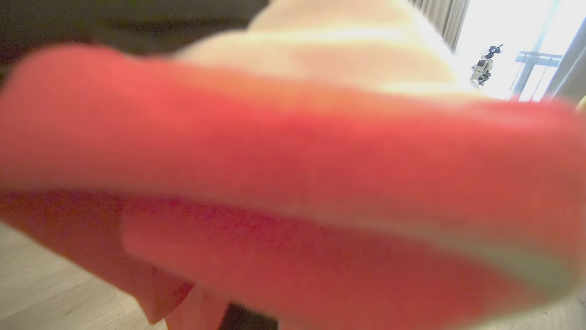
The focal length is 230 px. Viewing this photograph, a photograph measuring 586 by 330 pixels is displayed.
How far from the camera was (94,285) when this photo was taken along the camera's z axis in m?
0.655

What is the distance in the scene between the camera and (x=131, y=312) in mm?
602

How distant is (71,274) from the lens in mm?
674

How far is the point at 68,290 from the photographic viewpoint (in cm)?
63.5

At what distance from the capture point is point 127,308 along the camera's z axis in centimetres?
61.2
